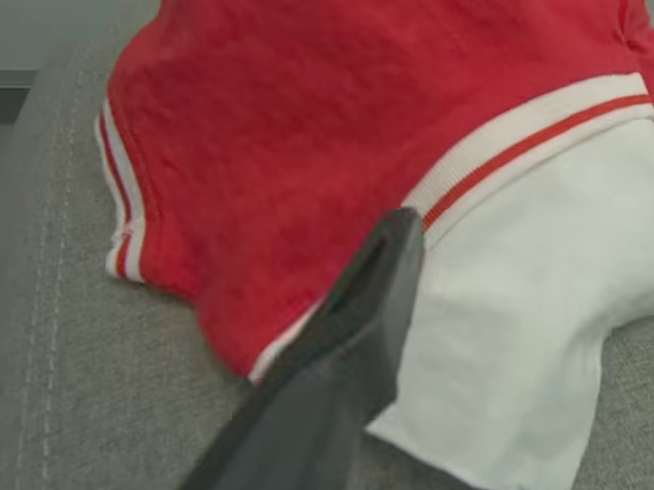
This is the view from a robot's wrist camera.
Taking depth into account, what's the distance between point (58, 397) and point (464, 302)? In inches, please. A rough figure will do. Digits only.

5

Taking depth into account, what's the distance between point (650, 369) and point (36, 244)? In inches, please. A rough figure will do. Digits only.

9

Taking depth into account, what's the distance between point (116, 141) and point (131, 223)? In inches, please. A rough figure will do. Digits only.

1

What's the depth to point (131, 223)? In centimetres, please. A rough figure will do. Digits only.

23

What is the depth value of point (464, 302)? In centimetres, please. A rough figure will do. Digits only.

17

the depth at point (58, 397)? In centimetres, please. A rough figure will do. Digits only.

22

